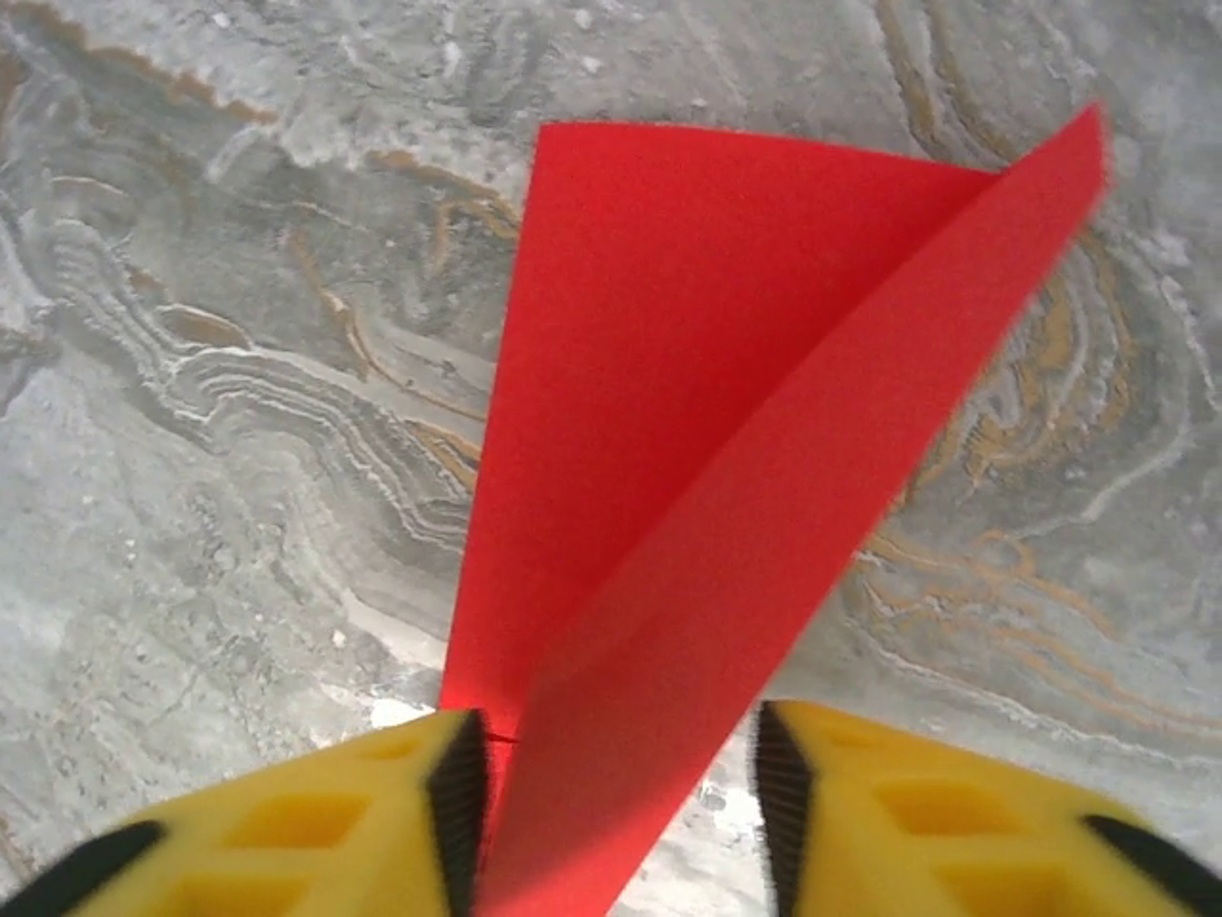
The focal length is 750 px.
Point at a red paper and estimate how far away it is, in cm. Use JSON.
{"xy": [753, 319], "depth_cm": 11.0}
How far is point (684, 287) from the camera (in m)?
0.111
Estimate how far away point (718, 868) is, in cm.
12.5
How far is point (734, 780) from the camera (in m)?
0.123
